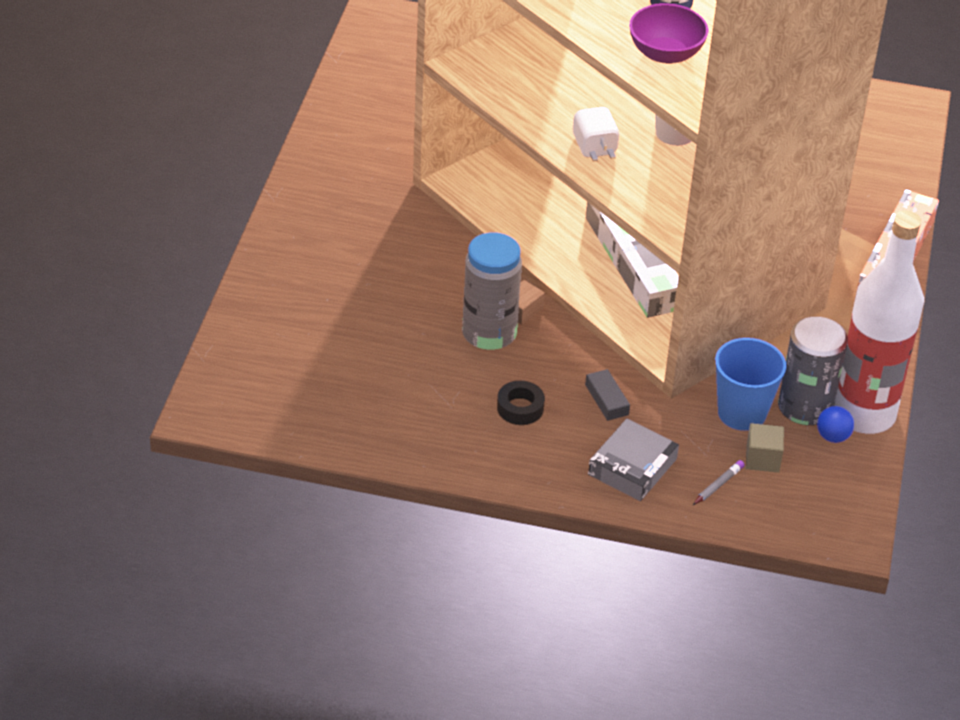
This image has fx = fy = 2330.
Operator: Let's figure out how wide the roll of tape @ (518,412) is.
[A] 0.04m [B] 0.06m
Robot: B
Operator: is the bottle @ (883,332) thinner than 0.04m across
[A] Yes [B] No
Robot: B
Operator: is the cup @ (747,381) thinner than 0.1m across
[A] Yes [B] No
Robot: A
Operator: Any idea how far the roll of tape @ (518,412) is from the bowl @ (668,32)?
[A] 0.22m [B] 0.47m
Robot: B
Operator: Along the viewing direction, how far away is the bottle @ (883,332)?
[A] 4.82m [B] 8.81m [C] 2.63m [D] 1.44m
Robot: C
